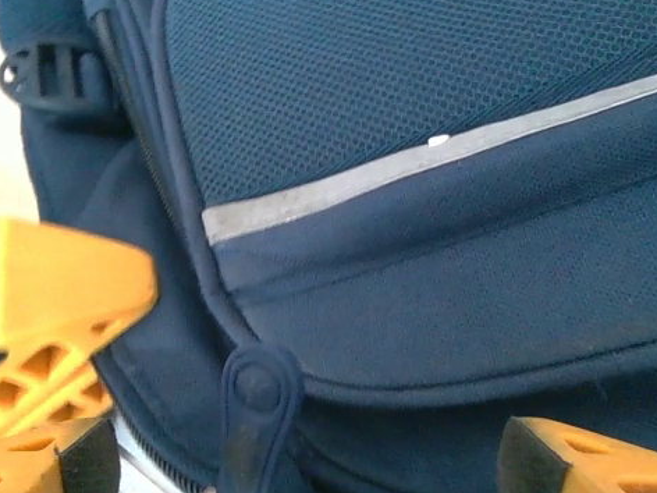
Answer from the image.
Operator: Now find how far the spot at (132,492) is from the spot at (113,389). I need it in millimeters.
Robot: 297 mm
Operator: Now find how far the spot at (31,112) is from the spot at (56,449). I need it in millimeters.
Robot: 147 mm
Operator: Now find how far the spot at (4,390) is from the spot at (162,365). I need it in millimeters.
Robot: 36 mm
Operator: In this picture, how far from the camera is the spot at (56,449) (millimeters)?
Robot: 76 mm
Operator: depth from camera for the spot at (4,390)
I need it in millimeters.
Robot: 124 mm
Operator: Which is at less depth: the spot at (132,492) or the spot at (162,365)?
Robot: the spot at (162,365)
